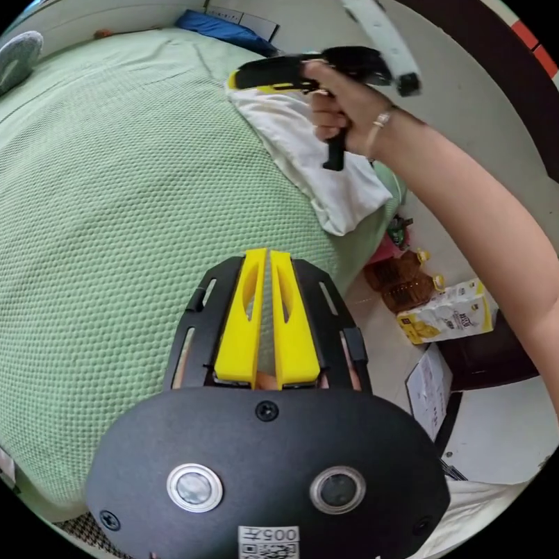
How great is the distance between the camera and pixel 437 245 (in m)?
0.88

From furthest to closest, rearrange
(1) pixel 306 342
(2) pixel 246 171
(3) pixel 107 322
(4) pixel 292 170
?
(4) pixel 292 170 → (2) pixel 246 171 → (3) pixel 107 322 → (1) pixel 306 342

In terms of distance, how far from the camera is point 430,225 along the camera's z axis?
0.84 meters

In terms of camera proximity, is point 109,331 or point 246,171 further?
point 246,171

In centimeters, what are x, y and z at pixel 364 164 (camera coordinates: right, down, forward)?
(20.4, -26.5, 38.5)

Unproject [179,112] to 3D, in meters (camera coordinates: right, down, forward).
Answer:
(-0.170, -0.282, 0.227)

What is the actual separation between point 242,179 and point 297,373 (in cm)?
26.2

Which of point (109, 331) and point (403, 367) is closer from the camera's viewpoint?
point (109, 331)

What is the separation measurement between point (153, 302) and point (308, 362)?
15.5 centimetres

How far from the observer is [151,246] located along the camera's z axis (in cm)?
16.9

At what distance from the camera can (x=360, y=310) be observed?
3.496ft

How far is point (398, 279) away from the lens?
102.6 cm

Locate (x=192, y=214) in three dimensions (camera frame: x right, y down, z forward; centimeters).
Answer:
(-10.1, -7.5, 20.5)

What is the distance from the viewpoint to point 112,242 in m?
0.14

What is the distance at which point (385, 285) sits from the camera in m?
1.10

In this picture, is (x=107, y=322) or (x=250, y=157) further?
(x=250, y=157)

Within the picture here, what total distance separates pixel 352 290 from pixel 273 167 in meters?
0.92

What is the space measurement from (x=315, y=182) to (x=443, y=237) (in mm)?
999

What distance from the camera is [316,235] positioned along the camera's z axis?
0.957 feet

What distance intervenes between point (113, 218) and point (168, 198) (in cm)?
6.9

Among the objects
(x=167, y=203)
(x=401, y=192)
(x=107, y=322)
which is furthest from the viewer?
(x=401, y=192)

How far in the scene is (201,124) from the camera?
24.1 centimetres

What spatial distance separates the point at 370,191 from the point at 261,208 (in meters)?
0.28
